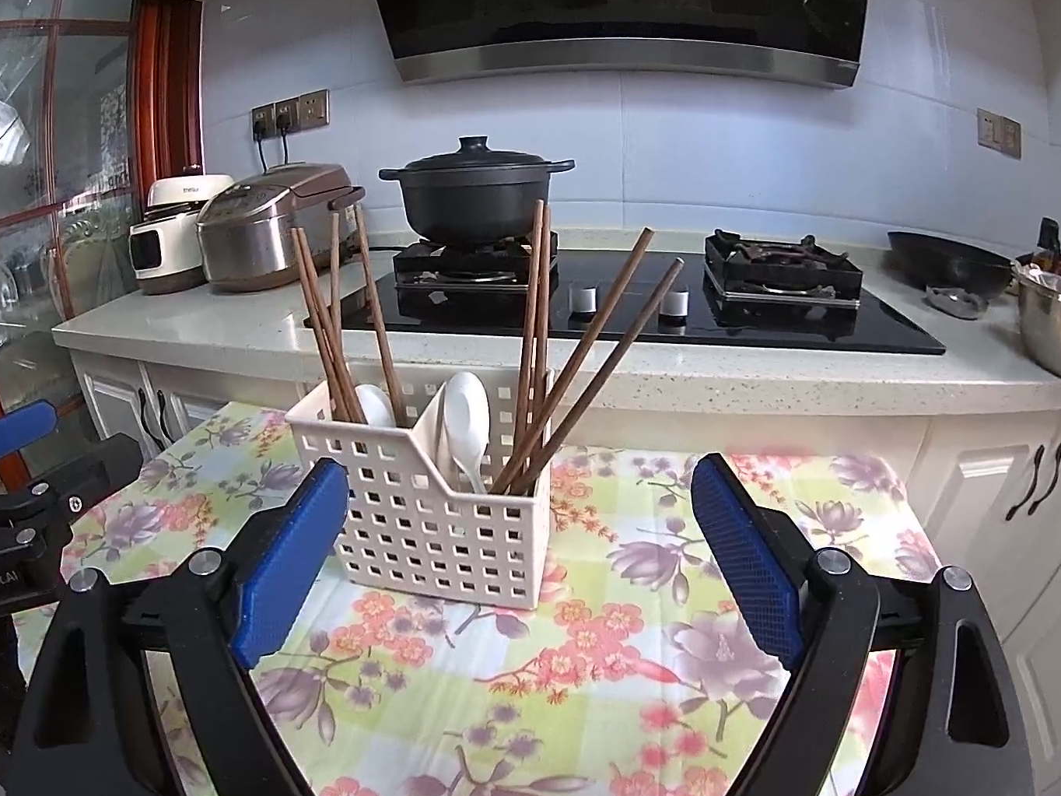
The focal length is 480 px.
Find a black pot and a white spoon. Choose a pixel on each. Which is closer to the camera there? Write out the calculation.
Black pot: pixel (468, 197), depth ≈ 62.1 cm
White spoon: pixel (468, 419), depth ≈ 28.6 cm
Depths: 28.6 < 62.1
Closer to the camera: white spoon
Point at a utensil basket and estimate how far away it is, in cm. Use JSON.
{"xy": [416, 534], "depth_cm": 27.0}
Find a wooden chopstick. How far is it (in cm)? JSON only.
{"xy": [546, 454], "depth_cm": 26.1}
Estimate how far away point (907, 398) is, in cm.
35.6
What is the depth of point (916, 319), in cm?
50.0
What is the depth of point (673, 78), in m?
0.818
